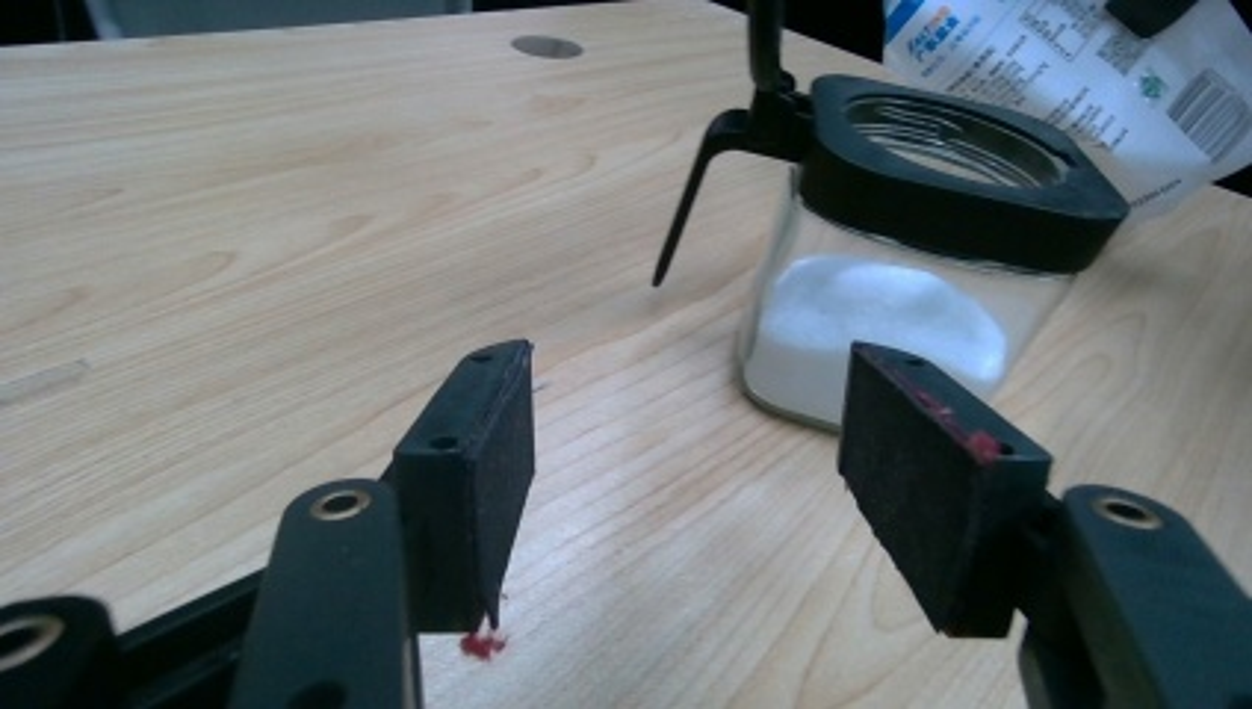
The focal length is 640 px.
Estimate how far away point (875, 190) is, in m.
0.142
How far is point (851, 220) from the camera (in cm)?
14.8
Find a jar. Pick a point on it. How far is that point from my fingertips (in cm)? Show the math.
Where the fingertips would meet: at (681, 397), depth ≈ 11.4 cm
Jar: at (949, 214), depth ≈ 14.1 cm
Ahead = object depth - fingertip depth = 14.1 - 11.4 = 2.7 cm
Right of the fingertips ≈ 6.2 cm
Down from the fingertips ≈ -3.9 cm
Total distance = √(ahead² + right² + down²) = √(2.7² + 6.2² + (-3.9)²) = 7.8 cm
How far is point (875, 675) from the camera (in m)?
0.139
